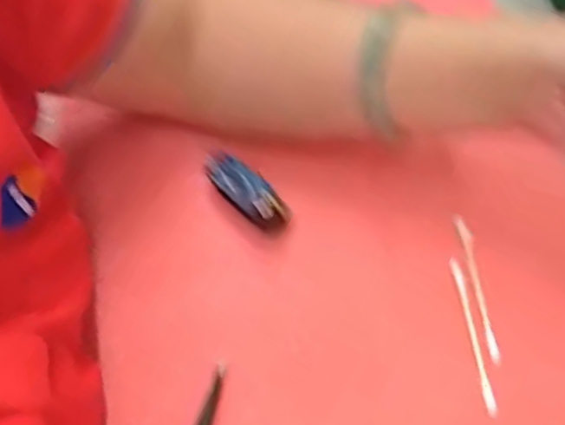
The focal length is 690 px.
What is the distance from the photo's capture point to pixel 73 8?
298 mm

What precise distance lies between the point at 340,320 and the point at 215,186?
100mm

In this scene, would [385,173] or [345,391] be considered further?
[385,173]

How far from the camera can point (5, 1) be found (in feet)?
0.93

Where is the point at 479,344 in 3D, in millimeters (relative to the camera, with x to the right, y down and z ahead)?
(93, 62, 327)

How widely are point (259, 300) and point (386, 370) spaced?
71 millimetres

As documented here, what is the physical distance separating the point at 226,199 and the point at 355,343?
0.347 ft

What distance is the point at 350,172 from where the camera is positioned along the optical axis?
36.7cm

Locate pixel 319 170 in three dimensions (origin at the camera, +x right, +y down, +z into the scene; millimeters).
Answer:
(20, -23, 370)

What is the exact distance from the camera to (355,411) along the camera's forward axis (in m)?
0.33

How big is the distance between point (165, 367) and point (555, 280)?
0.640 feet

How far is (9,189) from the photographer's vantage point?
272mm

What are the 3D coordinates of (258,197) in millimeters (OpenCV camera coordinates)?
(-12, -8, 359)

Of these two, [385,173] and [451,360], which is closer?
[451,360]

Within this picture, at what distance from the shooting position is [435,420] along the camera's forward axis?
1.039 ft

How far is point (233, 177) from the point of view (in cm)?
36.7

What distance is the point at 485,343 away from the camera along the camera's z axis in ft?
1.07

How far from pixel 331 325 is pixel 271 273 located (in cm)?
4.1

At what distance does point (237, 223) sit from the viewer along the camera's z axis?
0.38m

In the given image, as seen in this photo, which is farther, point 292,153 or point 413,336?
point 292,153

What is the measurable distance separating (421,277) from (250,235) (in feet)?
0.30
